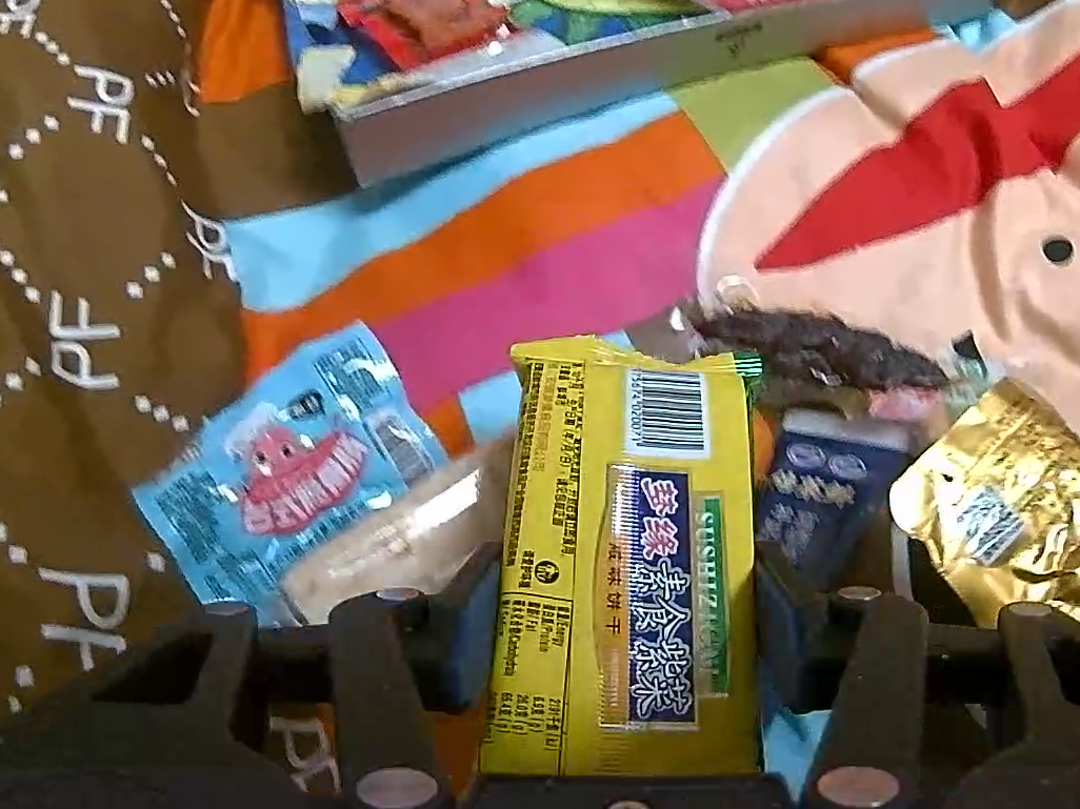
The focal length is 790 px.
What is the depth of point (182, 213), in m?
0.255
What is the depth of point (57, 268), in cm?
21.1
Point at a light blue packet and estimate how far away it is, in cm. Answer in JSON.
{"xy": [324, 443], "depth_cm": 21.6}
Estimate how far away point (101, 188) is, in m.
0.227
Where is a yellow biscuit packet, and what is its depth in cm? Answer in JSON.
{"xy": [622, 666], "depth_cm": 13.0}
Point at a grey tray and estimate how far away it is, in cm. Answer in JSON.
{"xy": [430, 124], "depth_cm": 27.5}
